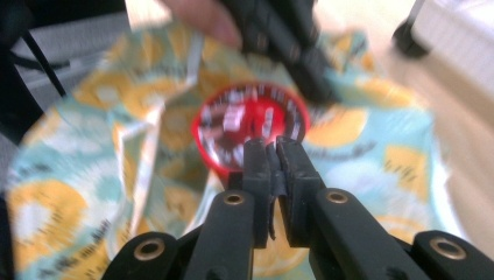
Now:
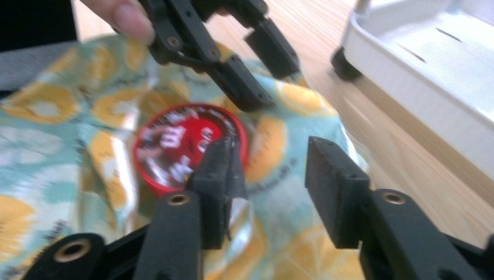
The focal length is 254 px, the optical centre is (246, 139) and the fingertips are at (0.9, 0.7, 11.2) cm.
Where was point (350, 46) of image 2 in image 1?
[421, 21]
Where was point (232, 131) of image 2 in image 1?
[296, 112]
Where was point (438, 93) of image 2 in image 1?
out of view
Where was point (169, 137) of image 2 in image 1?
[230, 117]
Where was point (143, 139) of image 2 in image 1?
[203, 119]
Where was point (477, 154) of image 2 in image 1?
out of view
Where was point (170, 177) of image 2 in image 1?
[233, 160]
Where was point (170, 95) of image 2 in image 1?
[225, 71]
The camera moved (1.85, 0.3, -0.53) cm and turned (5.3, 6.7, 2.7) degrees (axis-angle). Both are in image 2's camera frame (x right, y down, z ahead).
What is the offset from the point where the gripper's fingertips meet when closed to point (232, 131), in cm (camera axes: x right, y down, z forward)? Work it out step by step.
Match in image 1: (296, 112)
Lens distortion: small
With the camera's turn undone = (296, 112) rotated by (-5.3, -6.7, -2.7) degrees = (265, 134)
Disparity in x = 265 - 232 = 33 px
Pixels from centre = 265 - 246 = 19 px
Depth = (focal length * move right - pixels from centre * move ahead) / disparity = (254 * 1.85 - 19 * (-0.53)) / 33 = (469.9 - (-10.07)) / 33 = 479.97 / 33 = 14.5 cm
Right of the camera = (x - centre x) * depth / focal length = (232 - 246) * 14.5 / 254 = -0.8 cm
Down from the camera = (y - centre y) * depth / focal length = (131 - 139) * 14.5 / 254 = -0.5 cm
From the fingertips = (right, down, depth) - fingertips = (-0.8, -0.5, 14.5) - (0.9, 0.7, 11.2) = (-1.7, -1.2, 3.3) cm
Between the fingers? no
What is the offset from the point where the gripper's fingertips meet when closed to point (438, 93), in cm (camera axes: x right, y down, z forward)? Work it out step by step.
Match in image 1: out of view, so can't triangulate
Depth ≈ 18.0 cm
Right of the camera ≈ 13.8 cm
Down from the camera ≈ -3.3 cm
From the fingertips = (right, down, depth) - fingertips = (13.8, -3.3, 18.0) - (0.9, 0.7, 11.2) = (12.9, -4.0, 6.8) cm
Between the fingers? no
